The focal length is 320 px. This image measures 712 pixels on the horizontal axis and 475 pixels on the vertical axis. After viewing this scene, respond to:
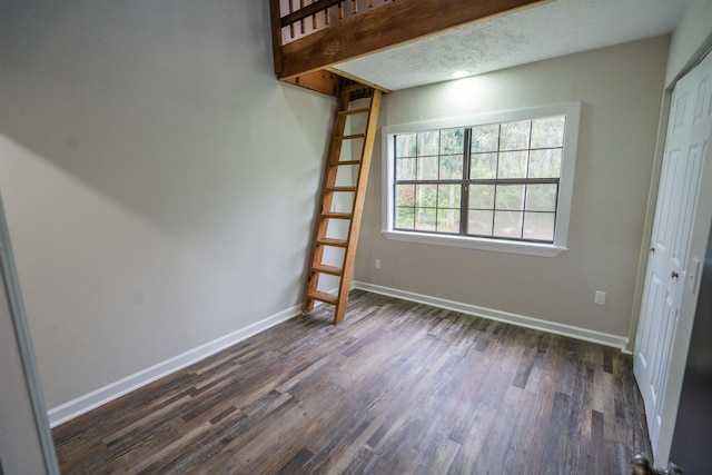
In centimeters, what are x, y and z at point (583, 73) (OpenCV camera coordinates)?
(180, -129, 251)

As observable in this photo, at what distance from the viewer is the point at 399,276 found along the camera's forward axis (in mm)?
3832

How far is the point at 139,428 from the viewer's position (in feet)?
6.01

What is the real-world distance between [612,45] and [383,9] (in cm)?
175

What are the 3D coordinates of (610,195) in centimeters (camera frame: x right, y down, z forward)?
(202, -34, 253)

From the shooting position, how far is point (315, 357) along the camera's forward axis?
256cm

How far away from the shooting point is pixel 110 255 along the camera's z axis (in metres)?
2.00

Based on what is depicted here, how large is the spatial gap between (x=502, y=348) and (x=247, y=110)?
9.59ft

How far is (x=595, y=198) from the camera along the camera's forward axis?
2.58 meters

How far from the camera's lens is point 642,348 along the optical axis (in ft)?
7.04

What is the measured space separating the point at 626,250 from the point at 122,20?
3.88 m

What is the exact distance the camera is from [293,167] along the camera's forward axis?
3.15 m

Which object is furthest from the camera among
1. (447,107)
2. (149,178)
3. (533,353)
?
(447,107)

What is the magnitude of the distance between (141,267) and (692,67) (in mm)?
3563

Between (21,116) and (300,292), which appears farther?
(300,292)

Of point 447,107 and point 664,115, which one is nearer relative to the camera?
point 664,115

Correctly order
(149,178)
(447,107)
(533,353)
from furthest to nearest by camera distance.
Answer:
(447,107) → (533,353) → (149,178)

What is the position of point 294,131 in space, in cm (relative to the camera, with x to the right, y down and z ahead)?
(-60, -103, 310)

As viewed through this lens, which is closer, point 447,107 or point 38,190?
point 38,190

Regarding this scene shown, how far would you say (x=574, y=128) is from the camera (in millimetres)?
2580

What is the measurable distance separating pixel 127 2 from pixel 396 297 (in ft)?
11.4

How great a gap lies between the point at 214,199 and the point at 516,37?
2.50m

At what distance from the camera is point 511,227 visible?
10.2 ft
